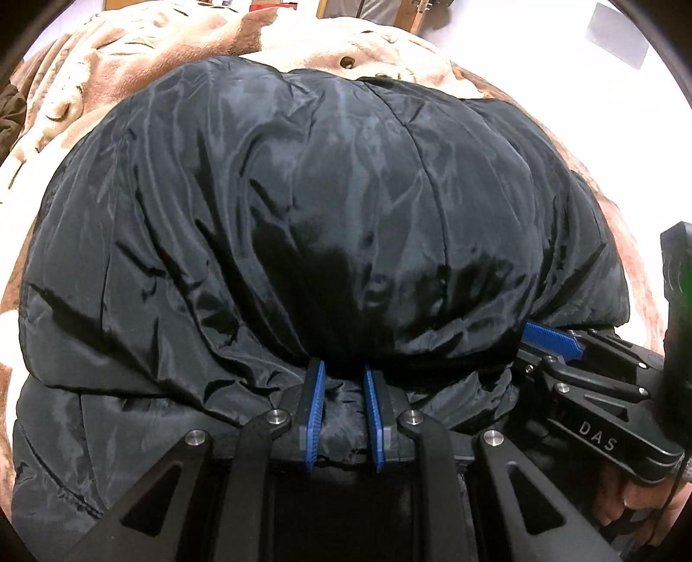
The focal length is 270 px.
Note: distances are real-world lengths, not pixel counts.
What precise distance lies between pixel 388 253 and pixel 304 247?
2.7cm

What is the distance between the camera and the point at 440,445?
0.199ft

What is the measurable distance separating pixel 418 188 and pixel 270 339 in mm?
78

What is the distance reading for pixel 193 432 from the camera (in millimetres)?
64

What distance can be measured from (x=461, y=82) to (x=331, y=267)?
0.664 m

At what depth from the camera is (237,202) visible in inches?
3.21

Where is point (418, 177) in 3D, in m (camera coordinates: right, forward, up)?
(0.028, 0.088, 0.044)

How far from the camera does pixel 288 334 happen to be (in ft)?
0.316

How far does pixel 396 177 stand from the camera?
8.7 cm

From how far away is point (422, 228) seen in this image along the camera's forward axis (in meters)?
0.087

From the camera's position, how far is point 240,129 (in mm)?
80

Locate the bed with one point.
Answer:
[129, 65]

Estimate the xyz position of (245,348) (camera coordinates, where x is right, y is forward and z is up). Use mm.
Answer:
(-37, 98, -20)

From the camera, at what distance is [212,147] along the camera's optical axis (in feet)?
0.260

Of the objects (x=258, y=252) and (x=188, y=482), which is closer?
(x=188, y=482)

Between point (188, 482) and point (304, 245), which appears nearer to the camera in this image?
point (188, 482)

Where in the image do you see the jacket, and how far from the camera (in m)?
[328,208], 0.081 m

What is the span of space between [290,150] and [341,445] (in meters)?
0.106
